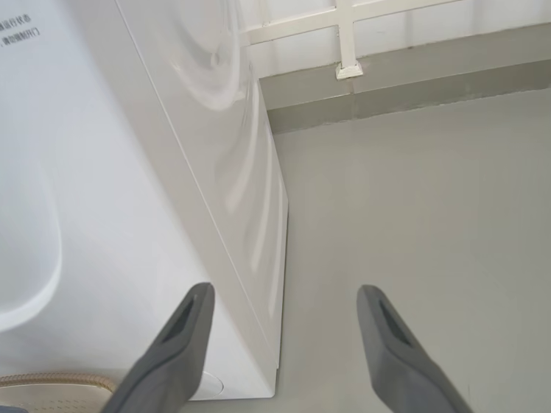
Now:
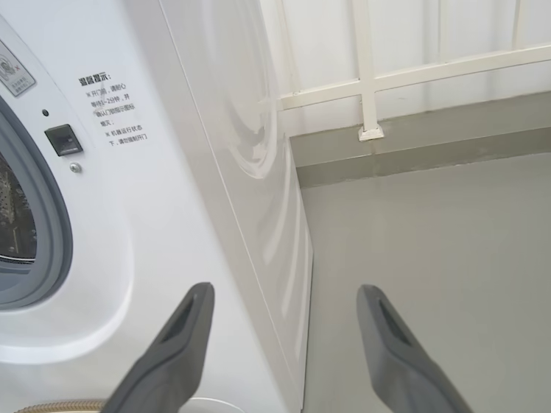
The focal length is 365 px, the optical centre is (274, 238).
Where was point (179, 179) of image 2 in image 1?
[95, 97]
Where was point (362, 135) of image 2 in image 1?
[339, 73]
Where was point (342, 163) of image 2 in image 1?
[318, 104]
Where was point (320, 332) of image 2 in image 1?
[296, 286]
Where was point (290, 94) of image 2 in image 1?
[259, 25]
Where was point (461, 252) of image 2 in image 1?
[444, 197]
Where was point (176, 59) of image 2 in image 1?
out of view
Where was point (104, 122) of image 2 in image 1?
out of view
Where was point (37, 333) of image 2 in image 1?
out of view
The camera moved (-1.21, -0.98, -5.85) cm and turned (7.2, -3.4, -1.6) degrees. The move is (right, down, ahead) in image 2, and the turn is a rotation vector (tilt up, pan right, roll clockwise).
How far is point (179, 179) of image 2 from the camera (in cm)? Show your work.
In image 1: (95, 97)
Lens distortion: small
Without the rotation = (95, 97) rotated by (-7.2, 3.4, 1.6) degrees = (131, 146)
Disparity in x = 131 - 179 = -48 px
Pixels from centre = 131 - 274 = -143 px
Depth = (focal length * move right - pixels from centre * move ahead) / disparity = (365 * (-1.21) - (-143) * (-5.85)) / (-48) = (-441.65 - 836.55) / (-48) = -1278.2 / (-48) = 26.6 cm
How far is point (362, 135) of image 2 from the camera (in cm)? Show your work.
In image 1: (339, 73)
Lens distortion: small
Without the rotation = (339, 73) rotated by (-7.2, 3.4, 1.6) degrees = (362, 126)
Disparity in y = 126 - 135 = -9 px, too small to triangulate
Estimated depth ≈ 105.7 cm
